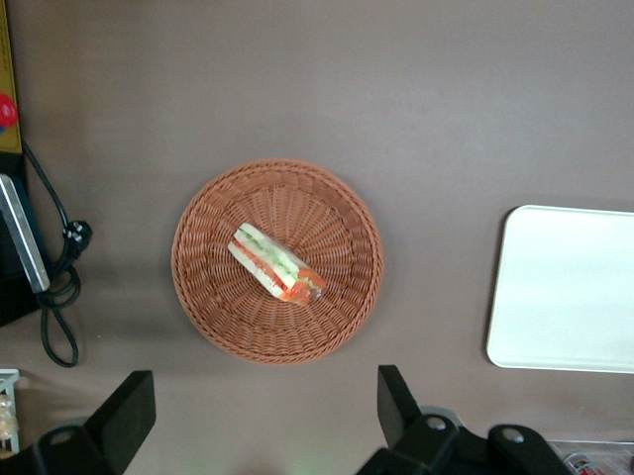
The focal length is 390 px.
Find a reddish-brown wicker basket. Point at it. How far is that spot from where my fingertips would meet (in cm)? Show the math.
Where the fingertips would meet: pixel (291, 365), depth: about 16.3 cm
Reddish-brown wicker basket: pixel (223, 287), depth: about 57.9 cm
Forward = object depth - fingertip depth = 57.9 - 16.3 = 41.6 cm
Right of the fingertips: about -13.3 cm
Down from the fingertips: about 1.5 cm
Total distance = sqrt(forward^2 + right^2 + down^2) = sqrt(41.6^2 + (-13.3)^2 + 1.5^2) = 43.7 cm
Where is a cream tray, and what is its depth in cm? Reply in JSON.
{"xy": [565, 289], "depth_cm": 61.2}
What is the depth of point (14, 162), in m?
0.528
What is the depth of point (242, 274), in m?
0.577
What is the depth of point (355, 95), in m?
0.556
